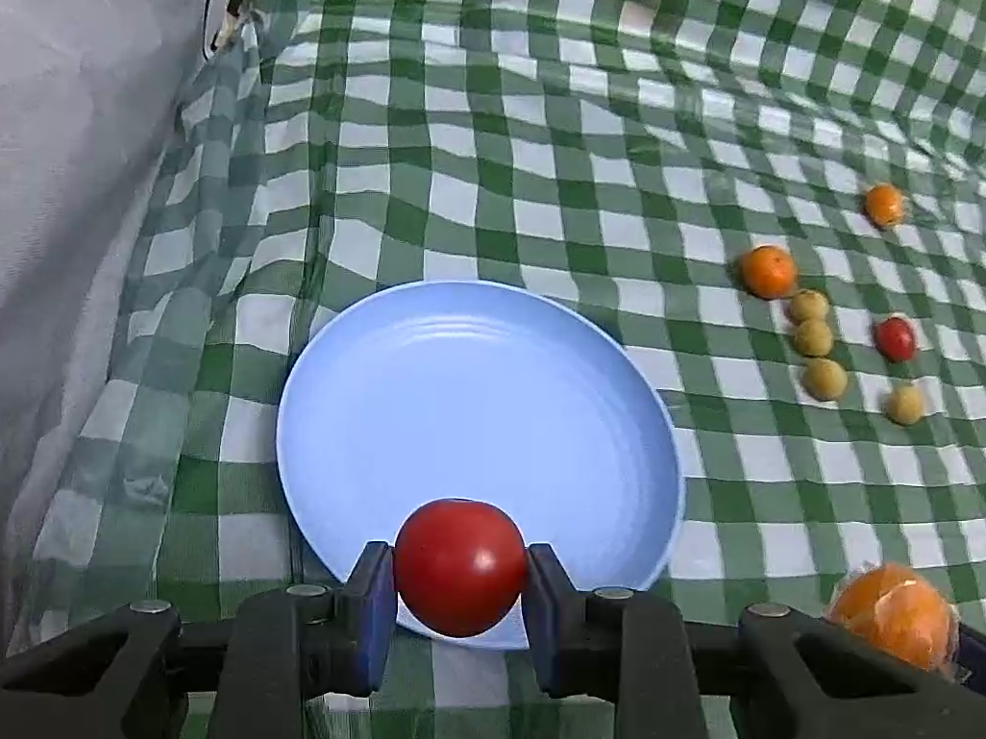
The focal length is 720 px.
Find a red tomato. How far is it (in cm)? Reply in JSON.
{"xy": [458, 558], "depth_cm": 13.7}
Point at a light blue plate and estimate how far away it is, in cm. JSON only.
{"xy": [436, 389], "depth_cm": 36.8}
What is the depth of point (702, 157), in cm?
53.8
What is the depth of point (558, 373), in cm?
38.6
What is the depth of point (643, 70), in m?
0.585
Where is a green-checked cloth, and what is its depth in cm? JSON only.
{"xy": [591, 25], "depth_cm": 60.6}
